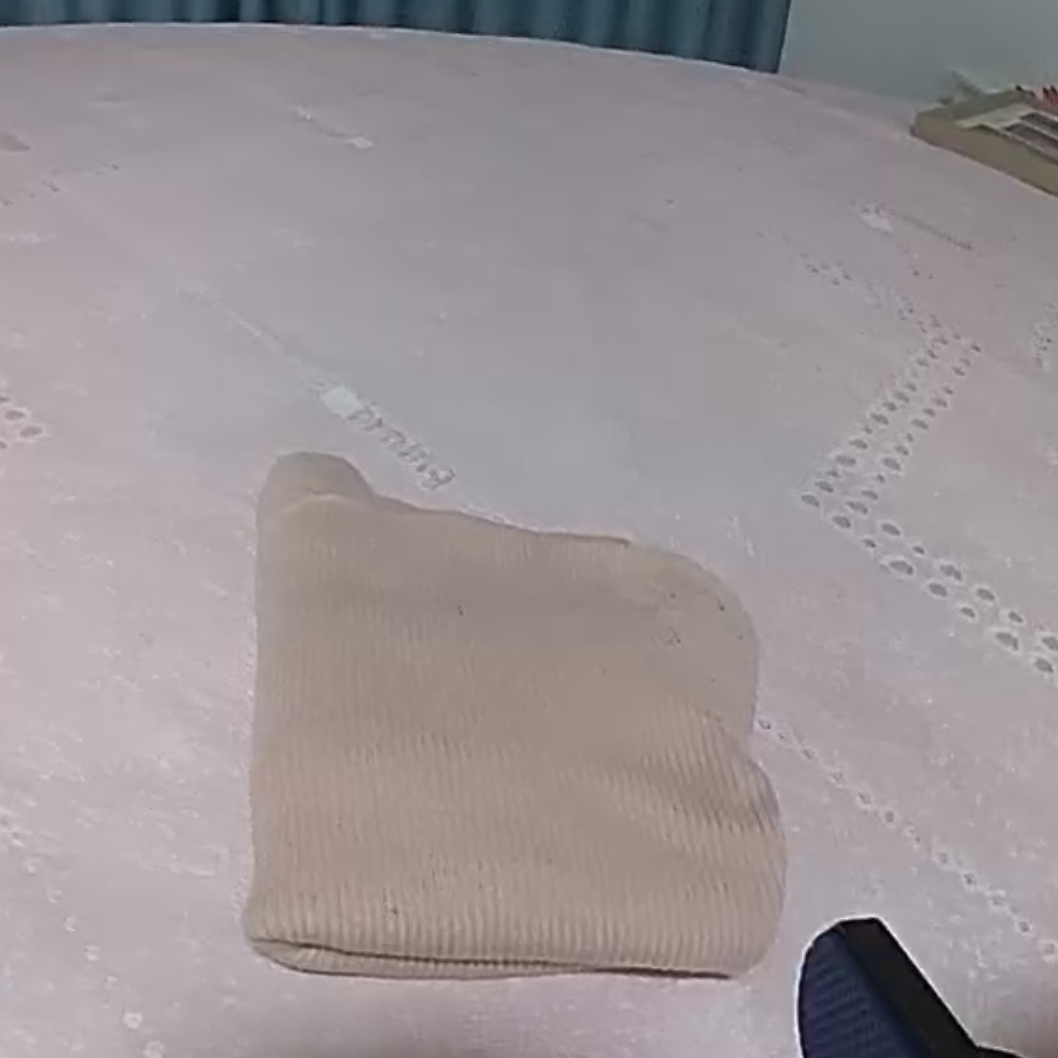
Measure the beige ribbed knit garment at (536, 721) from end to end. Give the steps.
Physical span ≈ 20.0 cm
Endpoints: (256, 711), (748, 729)
Span in pixels = √((748 - 256)² + (729 - 711)²) = 492 px
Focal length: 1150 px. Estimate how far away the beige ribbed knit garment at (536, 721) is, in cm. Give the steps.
Depth = focal length × physical span / span in pixels = 1150 × 20.0 / 492 = 46.7 cm
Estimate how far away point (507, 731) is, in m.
0.440
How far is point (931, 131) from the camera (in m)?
1.392
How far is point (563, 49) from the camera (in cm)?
152.7
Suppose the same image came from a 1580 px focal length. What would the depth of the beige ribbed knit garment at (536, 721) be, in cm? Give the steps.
Depth = focal length × physical span / span in pixels = 1580 × 20.0 / 492 = 64.2 cm
